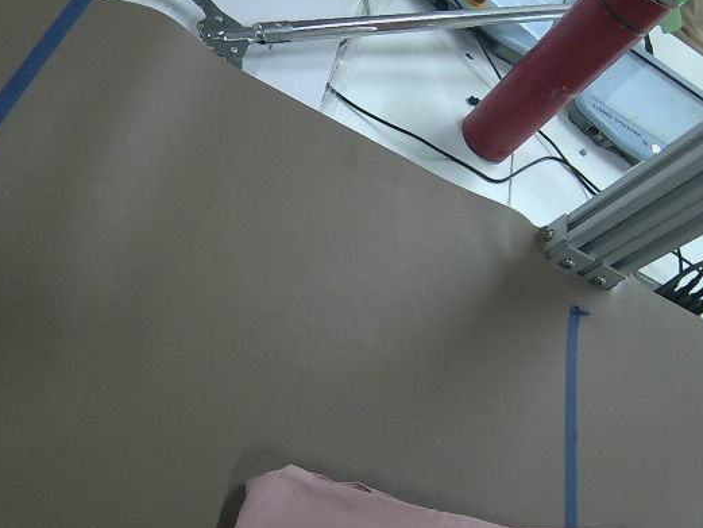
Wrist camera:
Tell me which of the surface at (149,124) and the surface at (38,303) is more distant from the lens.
the surface at (149,124)

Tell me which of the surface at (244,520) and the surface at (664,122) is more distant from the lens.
the surface at (664,122)

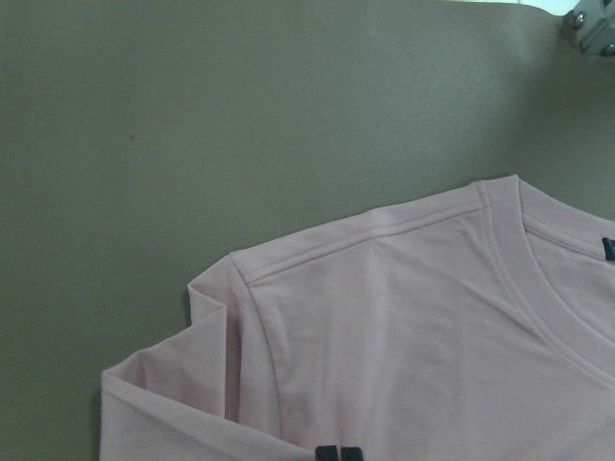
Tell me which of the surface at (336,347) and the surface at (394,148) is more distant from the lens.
the surface at (394,148)

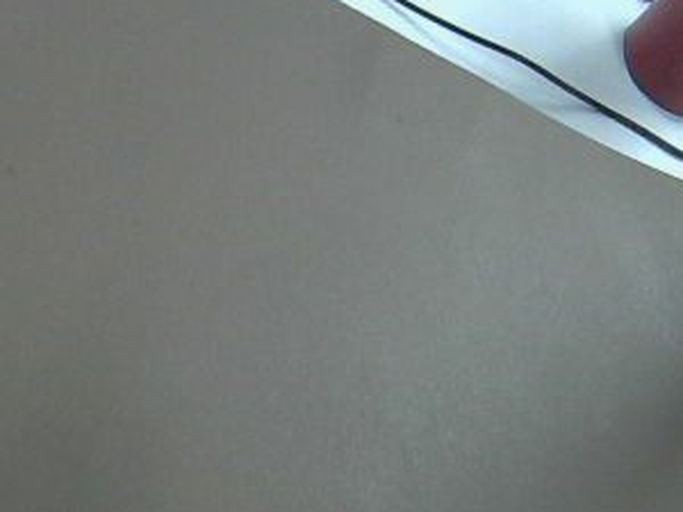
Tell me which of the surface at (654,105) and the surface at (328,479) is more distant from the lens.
the surface at (654,105)

